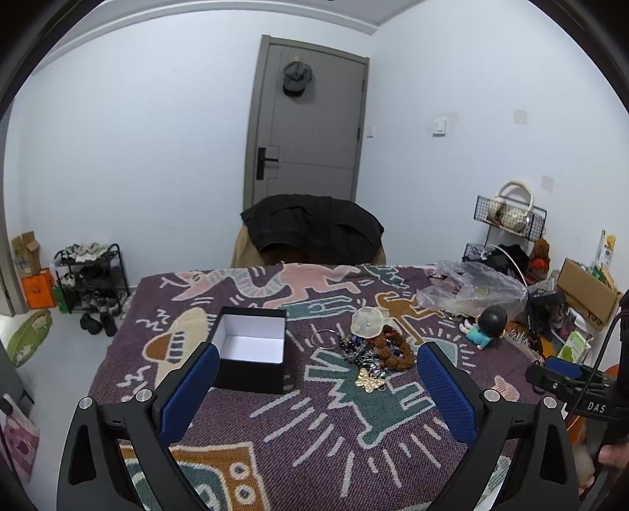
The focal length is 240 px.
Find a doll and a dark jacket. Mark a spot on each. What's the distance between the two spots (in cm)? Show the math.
Doll: pixel (488, 327), depth ≈ 36.5 cm
Dark jacket: pixel (335, 231), depth ≈ 79.3 cm
Gap across the image ≈ 35.4 cm
Depth gap = 79.3 - 36.5 = 42.8 cm
Distance = √(gap across the image² + depth gap²) = √(35.4² + 42.8²) = 55.5 cm
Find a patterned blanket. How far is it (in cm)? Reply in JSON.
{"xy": [324, 446], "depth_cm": 22.2}
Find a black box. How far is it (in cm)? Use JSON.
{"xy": [247, 337], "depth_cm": 37.9}
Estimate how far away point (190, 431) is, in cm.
20.8
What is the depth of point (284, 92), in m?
1.365
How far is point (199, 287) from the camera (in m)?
0.500
